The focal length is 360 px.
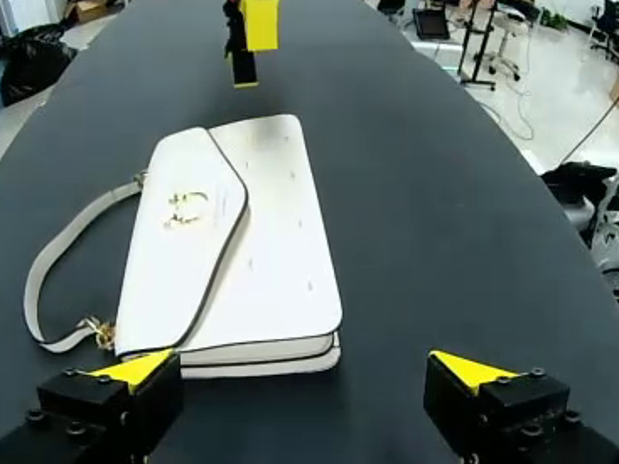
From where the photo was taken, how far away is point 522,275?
27.3 cm

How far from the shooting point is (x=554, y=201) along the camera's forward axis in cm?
33.4

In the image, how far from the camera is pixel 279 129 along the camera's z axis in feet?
0.959

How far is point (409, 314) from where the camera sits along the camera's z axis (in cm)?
25.1

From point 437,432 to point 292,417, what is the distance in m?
0.095

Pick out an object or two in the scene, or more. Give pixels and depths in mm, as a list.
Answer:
- bag (226, 257): 205 mm

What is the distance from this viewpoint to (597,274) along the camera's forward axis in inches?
10.75

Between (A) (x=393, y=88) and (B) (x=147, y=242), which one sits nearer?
(B) (x=147, y=242)

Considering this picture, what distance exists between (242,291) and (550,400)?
0.157 metres

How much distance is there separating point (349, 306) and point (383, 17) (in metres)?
0.732

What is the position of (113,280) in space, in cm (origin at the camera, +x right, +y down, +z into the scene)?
(-15.9, 4.0, 25.9)

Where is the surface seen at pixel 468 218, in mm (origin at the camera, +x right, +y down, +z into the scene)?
(149, -13, 314)

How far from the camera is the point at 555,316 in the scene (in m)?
0.247

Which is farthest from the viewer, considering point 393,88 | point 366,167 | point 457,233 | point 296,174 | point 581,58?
point 581,58

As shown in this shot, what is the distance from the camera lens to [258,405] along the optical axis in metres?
0.206

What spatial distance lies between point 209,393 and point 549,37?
5.545 m

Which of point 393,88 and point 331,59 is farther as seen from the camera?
point 331,59

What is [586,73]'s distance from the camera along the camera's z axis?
2.886m
